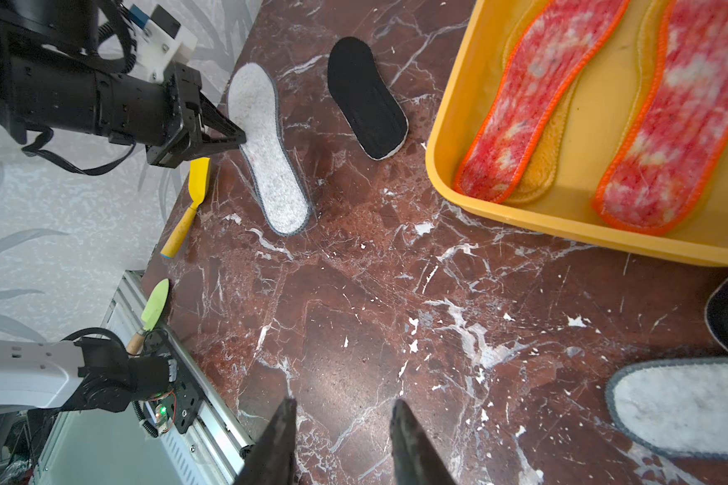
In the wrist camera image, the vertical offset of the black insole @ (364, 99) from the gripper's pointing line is nine centimetres up.
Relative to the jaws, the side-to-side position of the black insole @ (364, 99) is three centimetres right.
